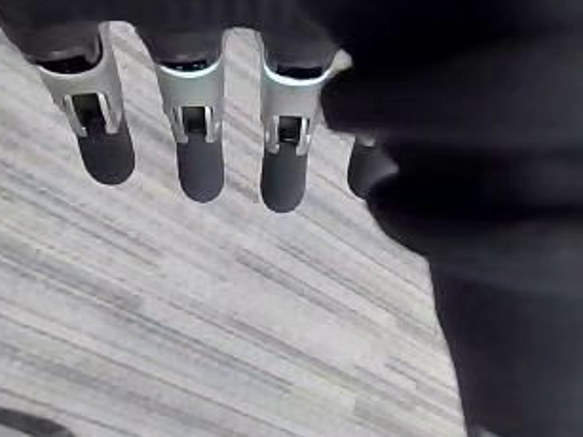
<question>closer one? pixel (19, 202) / pixel (382, 209)
(A) pixel (382, 209) (B) pixel (19, 202)</question>
<answer>A</answer>
<question>How far from the camera would you say pixel (171, 377) is?
(A) 46.6 inches (B) 12.4 inches (C) 24.1 inches</question>
<answer>C</answer>
<question>Checking: how far is pixel (105, 219) from pixel (382, 209)?
(A) 21.8 inches (B) 12.8 inches</question>
<answer>A</answer>
<question>the depth at pixel (19, 287)?
(A) 32.9 inches (B) 20.8 inches</question>
<answer>B</answer>
<question>Between pixel (105, 219) and pixel (264, 314), which is nearer the lens?
(A) pixel (105, 219) (B) pixel (264, 314)</question>
<answer>A</answer>
